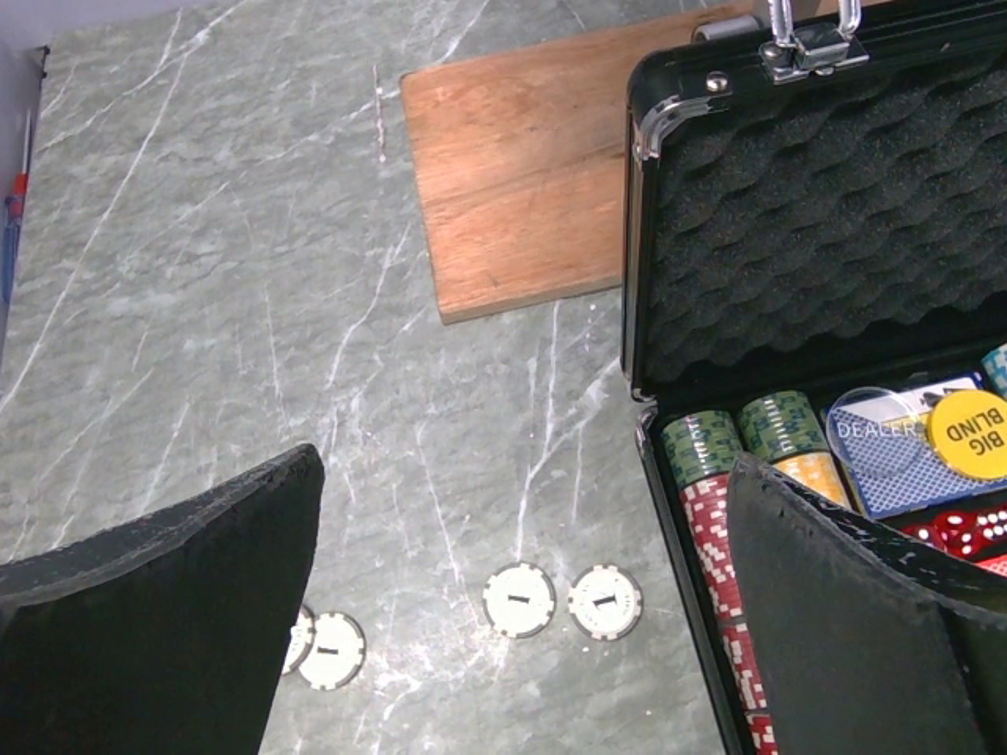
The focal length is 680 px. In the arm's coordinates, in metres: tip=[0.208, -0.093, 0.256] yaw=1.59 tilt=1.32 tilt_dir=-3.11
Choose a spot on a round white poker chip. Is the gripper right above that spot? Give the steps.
Round white poker chip: pixel (518, 589)
Spot straight below the gripper: (561, 603)
Offset right in the image: about -0.025 m
Offset up in the image: about 0.007 m
Image right, in the arm's axes = (cos(yaw), sin(yaw)) = (cos(1.59), sin(1.59)) = (-0.019, 1.000)
Image up, in the arm's axes = (-sin(yaw), cos(yaw)) = (-1.000, -0.019)
Move = offset right * image right + offset up * image up = -0.025 * (-0.019, 1.000) + 0.007 * (-1.000, -0.019) = (-0.007, -0.025) m
Target = tip + move = (0.208, -0.093) + (-0.007, -0.025) = (0.201, -0.118) m
Distance to move = sqrt((-0.007)^2 + (-0.025)^2) = 0.026 m
Lined up (within 0.02 m)? 0.026 >= 0.02, so no
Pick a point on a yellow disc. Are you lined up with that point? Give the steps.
Yellow disc: pixel (977, 433)
Spot straight below the gripper: (561, 603)
Offset right in the image: about 0.223 m
Offset up in the image: about 0.083 m
Image right, in the arm's axes = (cos(yaw), sin(yaw)) = (cos(1.59), sin(1.59)) = (-0.019, 1.000)
Image up, in the arm's axes = (-sin(yaw), cos(yaw)) = (-1.000, -0.019)
Move = offset right * image right + offset up * image up = 0.223 * (-0.019, 1.000) + 0.083 * (-1.000, -0.019) = (-0.087, 0.221) m
Target = tip + move = (0.208, -0.093) + (-0.087, 0.221) = (0.121, 0.128) m
Distance to move = sqrt((-0.087)^2 + 0.221^2) = 0.238 m
Lined up (within 0.02 m)? 0.238 >= 0.02, so no
